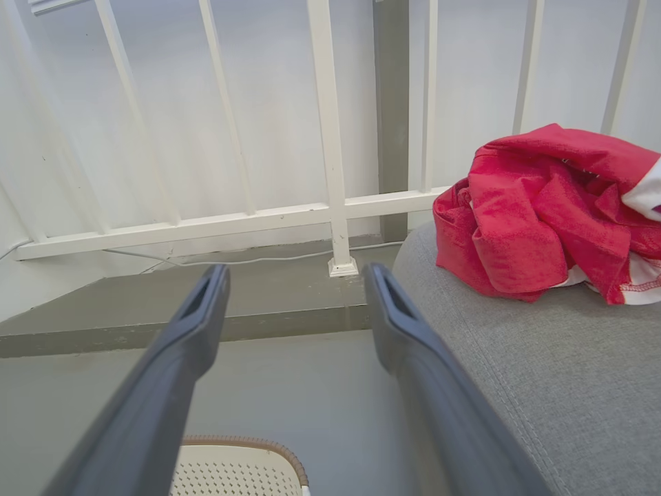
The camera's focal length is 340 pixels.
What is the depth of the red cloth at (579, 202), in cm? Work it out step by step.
True size ~ 13.0 cm
Opposite edges: (577, 281), (582, 131)
Apparent size = sqrt((582 - 577)**2 + (281 - 131)**2) = 150 px
Distance from the camera = focal length * true size / apparent size = 340 * 13.0 / 150 = 29.5 cm
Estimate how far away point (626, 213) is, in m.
0.26
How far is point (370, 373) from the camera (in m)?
0.68
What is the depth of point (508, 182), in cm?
30.0
